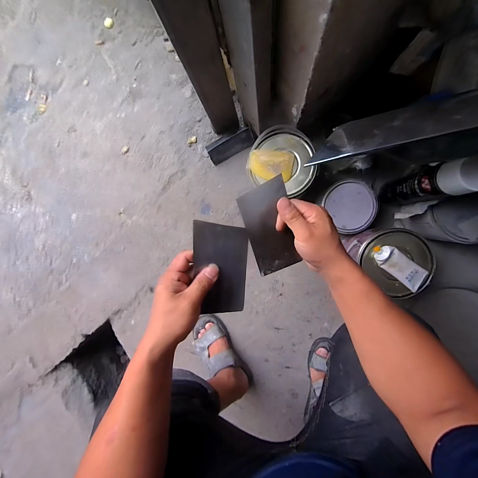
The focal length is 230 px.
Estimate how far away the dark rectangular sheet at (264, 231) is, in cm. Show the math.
Edges: (258, 185), (286, 267)
Real span ≈ 12.8 cm
Apparent span = √((286 − 258)² + (267 − 185)²) = 87 px
Depth = focal length × real span ÷ apparent span = 230 × 12.8 ÷ 87 = 33.8 cm
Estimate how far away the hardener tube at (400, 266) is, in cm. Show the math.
Edges: (374, 248), (421, 285)
Real span ≈ 12.6 cm
Apparent span = √((421 − 374)² + (285 − 248)²) = 60 px
Depth = focal length × real span ÷ apparent span = 230 × 12.6 ÷ 60 = 48.3 cm
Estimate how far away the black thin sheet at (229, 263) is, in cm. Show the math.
Edges: (220, 224), (220, 313)
Real span ≈ 12.3 cm
Apparent span = 313 − 224 = 89 px
Depth = focal length × real span ÷ apparent span = 230 × 12.3 ÷ 89 = 31.8 cm
